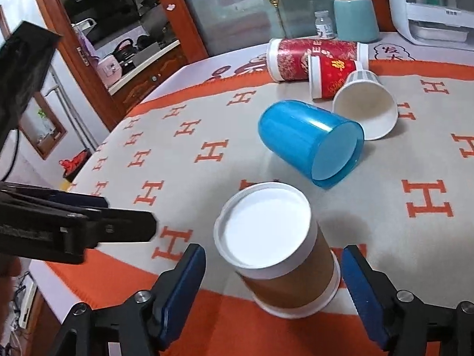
Input: Would you say the brown paper cup at pixel x=267, y=234 is narrower than 10 cm? (yes/no)
Output: yes
Input: Assuming the brown paper cup at pixel x=267, y=234 stays put, should the blue plastic cup at pixel x=321, y=143 be carried down or up in the picture to reach it?
Output: down
Input: Imagine the robot picked up the brown paper cup at pixel x=267, y=234 and placed it at the blue plastic cup at pixel x=321, y=143. Would it have moved the object closer to the camera or farther from the camera?
Output: farther
